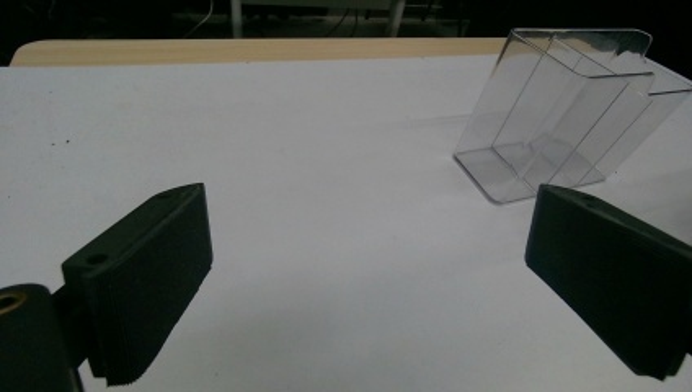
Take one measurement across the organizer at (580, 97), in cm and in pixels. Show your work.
True size ~ 16.2 cm
Opposite edges: (478, 185), (634, 29)
Size in pixels = sqrt((634 - 478)**2 + (185 - 29)**2) = 221 px
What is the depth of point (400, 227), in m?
0.230
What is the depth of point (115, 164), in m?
0.231
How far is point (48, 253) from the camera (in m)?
0.182
